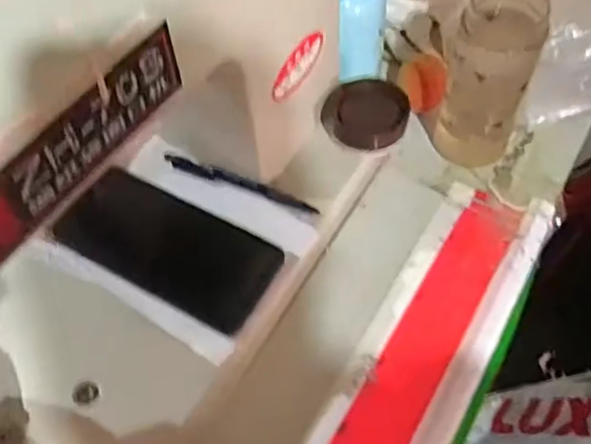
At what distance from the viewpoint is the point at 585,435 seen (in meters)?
0.891

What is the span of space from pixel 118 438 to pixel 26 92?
0.241 meters

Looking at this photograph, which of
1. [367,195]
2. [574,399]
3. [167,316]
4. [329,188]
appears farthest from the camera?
[574,399]

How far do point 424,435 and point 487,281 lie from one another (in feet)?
0.445

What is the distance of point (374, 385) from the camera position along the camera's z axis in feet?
1.563

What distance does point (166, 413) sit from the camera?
417mm

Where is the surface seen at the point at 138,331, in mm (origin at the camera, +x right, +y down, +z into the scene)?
(-111, 77, 446)

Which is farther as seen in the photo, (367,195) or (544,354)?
(544,354)

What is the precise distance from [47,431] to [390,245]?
299mm

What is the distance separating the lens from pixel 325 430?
18.20 inches

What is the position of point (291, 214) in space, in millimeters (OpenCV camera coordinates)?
(-4, -6, 498)

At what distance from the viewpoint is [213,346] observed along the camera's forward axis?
442 mm

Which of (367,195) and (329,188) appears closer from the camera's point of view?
(329,188)

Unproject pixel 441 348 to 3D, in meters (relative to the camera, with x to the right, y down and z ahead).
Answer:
(0.109, 0.095, 0.490)

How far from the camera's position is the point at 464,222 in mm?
552

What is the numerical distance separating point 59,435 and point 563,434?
757 millimetres

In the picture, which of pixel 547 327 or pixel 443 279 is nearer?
pixel 443 279

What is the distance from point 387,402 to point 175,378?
15.5 cm

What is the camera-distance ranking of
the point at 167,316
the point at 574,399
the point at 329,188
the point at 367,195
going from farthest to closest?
the point at 574,399 > the point at 367,195 > the point at 329,188 > the point at 167,316

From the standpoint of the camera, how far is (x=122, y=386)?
0.428 metres

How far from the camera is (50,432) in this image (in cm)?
41.1

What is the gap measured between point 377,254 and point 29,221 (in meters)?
0.316

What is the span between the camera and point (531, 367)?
3.410ft
